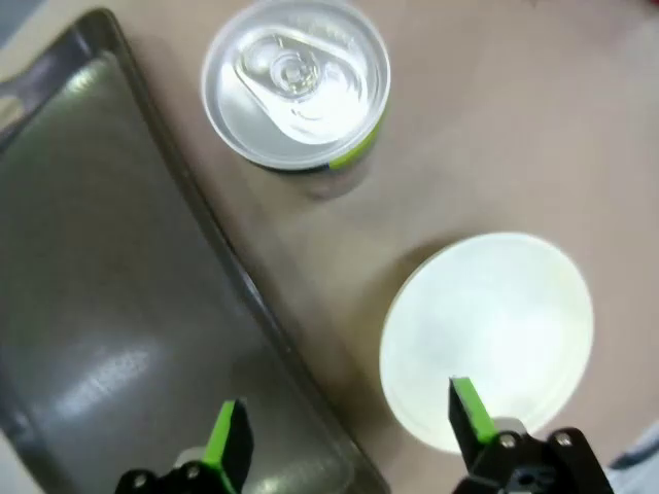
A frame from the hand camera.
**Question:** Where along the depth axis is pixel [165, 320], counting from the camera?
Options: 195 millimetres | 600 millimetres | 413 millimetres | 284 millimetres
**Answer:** 195 millimetres

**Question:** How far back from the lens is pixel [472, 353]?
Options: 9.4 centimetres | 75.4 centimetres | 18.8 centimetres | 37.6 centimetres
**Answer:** 18.8 centimetres

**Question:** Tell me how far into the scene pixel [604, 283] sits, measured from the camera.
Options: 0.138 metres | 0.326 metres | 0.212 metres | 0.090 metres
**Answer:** 0.212 metres

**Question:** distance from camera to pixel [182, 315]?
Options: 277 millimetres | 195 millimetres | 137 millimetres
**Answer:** 195 millimetres

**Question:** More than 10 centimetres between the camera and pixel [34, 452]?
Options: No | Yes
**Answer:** Yes

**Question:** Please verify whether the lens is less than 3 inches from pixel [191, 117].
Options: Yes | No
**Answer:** No

